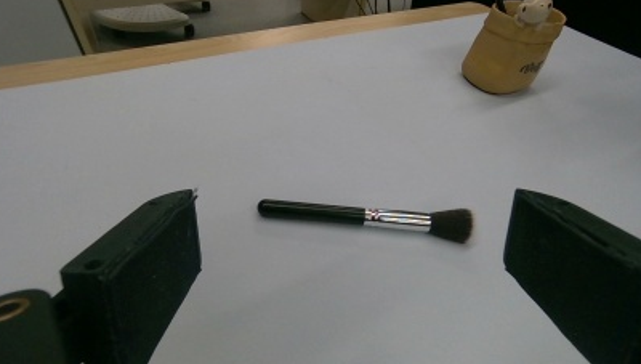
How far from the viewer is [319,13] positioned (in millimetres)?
1844

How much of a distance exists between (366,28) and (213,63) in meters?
0.261

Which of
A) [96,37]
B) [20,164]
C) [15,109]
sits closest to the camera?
[20,164]

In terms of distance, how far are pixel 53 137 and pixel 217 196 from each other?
0.155 meters

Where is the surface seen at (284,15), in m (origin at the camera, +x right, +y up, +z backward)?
(-0.205, 0.944, -1.957)

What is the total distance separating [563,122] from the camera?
0.360 metres

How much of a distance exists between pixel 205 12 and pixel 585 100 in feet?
6.422

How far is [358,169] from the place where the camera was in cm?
28.5

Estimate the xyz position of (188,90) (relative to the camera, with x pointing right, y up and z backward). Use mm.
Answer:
(-133, 92, -345)

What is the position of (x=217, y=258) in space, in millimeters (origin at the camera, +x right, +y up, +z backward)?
(-65, -48, -217)

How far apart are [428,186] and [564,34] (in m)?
0.457

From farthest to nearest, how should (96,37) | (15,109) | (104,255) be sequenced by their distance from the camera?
1. (96,37)
2. (15,109)
3. (104,255)

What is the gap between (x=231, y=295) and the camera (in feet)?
0.657

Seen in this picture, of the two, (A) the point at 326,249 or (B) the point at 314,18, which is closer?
(A) the point at 326,249

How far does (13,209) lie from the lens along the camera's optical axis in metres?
0.228

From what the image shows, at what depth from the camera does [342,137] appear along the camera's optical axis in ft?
1.027

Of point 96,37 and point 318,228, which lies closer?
point 318,228

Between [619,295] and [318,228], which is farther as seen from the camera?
[318,228]

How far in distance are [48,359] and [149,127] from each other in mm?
287

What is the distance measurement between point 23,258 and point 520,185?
0.357 m

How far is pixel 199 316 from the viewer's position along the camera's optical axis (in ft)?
0.624

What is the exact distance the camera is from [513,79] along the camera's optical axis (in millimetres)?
372

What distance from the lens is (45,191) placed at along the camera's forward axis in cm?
24.1
